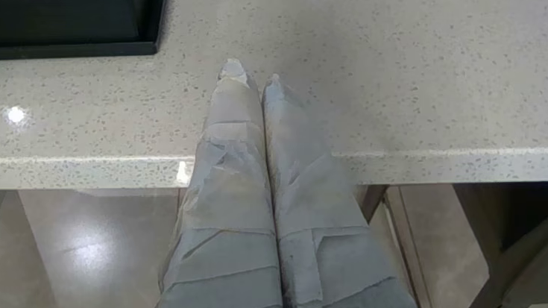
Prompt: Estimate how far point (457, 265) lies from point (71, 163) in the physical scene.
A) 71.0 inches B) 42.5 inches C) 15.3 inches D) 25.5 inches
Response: B

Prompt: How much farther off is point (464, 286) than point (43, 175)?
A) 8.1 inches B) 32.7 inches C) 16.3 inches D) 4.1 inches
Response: B

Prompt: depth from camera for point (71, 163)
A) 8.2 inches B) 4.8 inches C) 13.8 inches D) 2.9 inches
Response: C

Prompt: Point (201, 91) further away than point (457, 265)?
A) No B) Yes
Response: A

